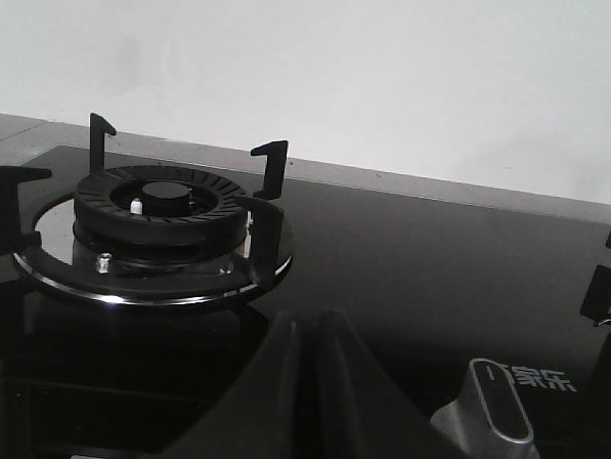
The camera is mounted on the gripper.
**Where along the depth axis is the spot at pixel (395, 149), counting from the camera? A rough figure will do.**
around 596 millimetres

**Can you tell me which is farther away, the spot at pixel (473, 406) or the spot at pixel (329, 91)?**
the spot at pixel (329, 91)

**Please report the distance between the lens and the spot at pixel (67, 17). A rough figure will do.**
around 558 millimetres

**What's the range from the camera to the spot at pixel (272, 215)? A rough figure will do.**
around 262 millimetres

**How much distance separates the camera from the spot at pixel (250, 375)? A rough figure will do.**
around 86 millimetres

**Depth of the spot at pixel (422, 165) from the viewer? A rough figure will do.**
around 603 millimetres

